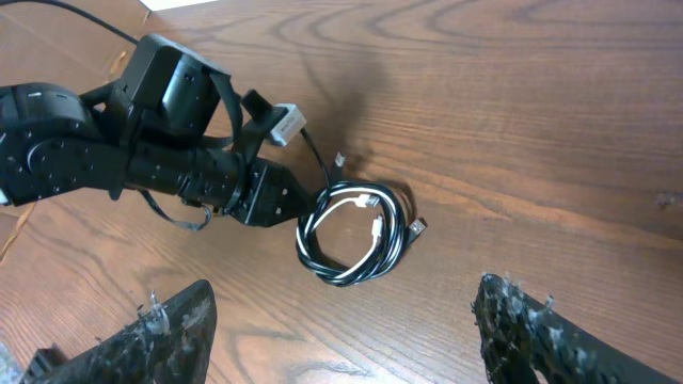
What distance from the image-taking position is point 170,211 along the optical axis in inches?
22.07

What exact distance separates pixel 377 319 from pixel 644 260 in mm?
227

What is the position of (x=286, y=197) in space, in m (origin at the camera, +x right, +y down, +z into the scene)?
(-0.056, 0.008, 0.374)

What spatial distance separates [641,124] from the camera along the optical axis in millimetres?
303

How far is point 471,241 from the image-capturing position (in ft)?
1.091

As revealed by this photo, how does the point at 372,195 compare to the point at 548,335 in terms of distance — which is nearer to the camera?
the point at 548,335

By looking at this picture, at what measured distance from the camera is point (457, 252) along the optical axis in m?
0.335

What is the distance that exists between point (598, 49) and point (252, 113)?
35.8cm

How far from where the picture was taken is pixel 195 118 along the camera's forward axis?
0.925ft

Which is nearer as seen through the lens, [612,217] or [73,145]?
[73,145]

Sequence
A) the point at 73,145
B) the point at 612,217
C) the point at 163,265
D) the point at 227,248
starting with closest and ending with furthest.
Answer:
the point at 73,145
the point at 612,217
the point at 227,248
the point at 163,265

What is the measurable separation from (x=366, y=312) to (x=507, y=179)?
0.193 m

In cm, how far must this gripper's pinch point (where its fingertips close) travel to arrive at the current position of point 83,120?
24.5

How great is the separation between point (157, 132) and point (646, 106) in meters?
0.425

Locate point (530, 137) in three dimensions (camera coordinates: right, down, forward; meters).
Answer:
(0.192, -0.053, 0.343)

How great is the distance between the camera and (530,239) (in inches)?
12.20

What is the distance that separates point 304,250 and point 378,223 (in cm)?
8.9

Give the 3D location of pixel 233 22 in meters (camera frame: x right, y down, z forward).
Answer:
(-0.211, -0.337, 0.692)

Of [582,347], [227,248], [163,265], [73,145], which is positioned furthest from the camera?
[163,265]

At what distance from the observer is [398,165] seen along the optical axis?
399mm

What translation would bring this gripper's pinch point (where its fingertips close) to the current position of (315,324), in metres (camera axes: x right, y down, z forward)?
(-0.025, 0.111, 0.280)

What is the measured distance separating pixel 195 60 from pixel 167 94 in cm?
3.5

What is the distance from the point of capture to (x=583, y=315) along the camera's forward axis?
27.3 centimetres

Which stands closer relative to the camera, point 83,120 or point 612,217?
point 83,120

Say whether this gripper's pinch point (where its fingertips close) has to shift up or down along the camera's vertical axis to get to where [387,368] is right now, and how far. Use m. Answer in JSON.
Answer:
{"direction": "down", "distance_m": 0.133}

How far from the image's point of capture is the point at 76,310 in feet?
1.900

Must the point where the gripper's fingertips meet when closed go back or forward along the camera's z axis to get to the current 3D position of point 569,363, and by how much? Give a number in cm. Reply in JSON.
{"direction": "back", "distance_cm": 3.5}
